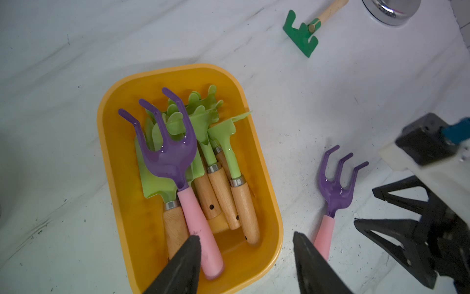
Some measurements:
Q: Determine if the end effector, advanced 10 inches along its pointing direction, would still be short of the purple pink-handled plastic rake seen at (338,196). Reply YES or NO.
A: NO
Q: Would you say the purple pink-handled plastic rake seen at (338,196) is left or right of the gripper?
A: right
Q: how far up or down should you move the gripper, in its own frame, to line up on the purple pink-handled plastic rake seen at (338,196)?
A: down by 4.1 inches
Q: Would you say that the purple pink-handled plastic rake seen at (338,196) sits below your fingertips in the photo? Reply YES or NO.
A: NO
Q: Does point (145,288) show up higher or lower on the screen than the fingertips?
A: lower
